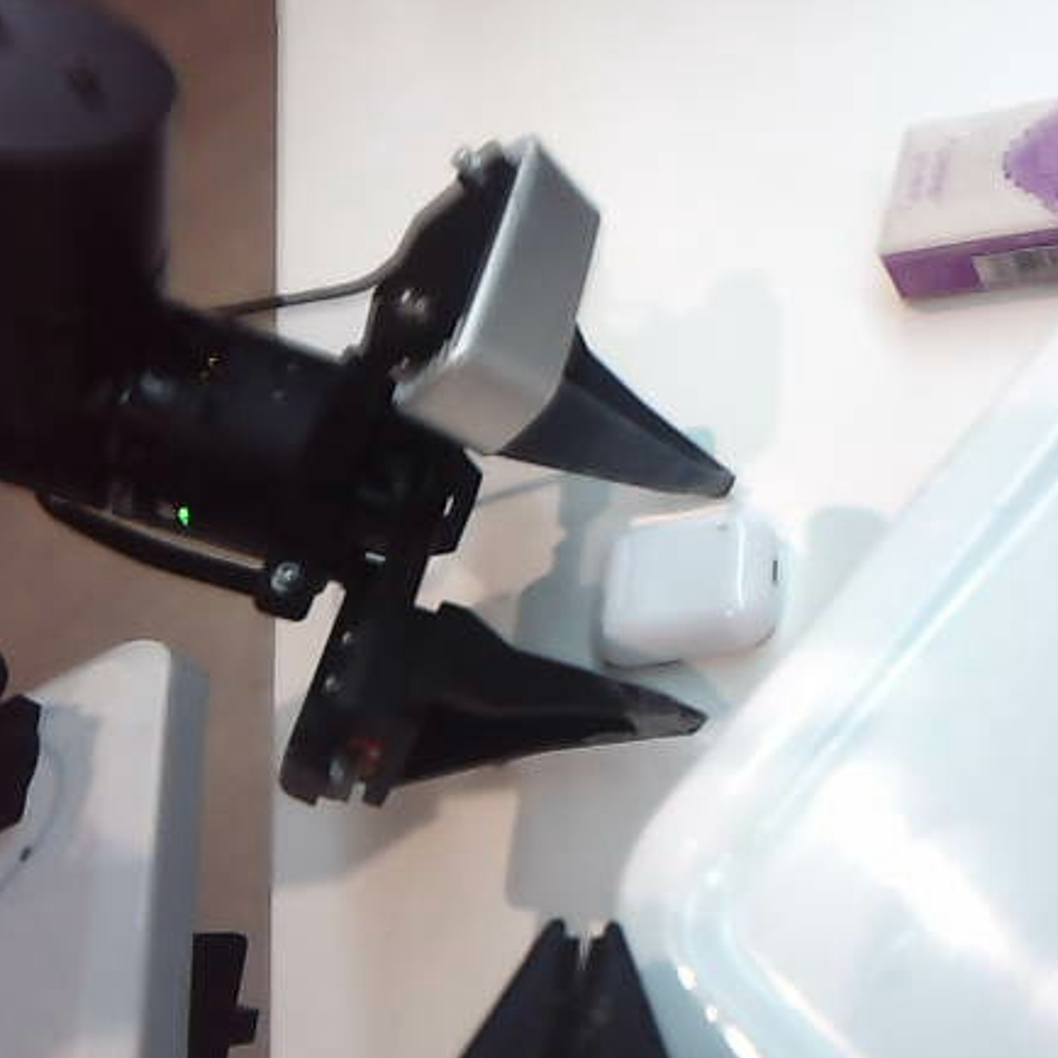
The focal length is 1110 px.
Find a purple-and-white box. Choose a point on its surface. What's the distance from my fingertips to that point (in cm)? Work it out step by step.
Where the fingertips would meet: at (587, 970), depth: about 9.6 cm
Purple-and-white box: at (1022, 193), depth: about 31.9 cm
Forward = object depth - fingertip depth = 31.9 - 9.6 = 22.3 cm
Right of the fingertips: about 10.4 cm
Down from the fingertips: about -13.6 cm
Total distance = sqrt(forward^2 + right^2 + down^2) = sqrt(22.3^2 + 10.4^2 + (-13.6)^2) = 28.1 cm
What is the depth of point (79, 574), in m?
1.910
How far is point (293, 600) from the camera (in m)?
0.263
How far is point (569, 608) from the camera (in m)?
0.350
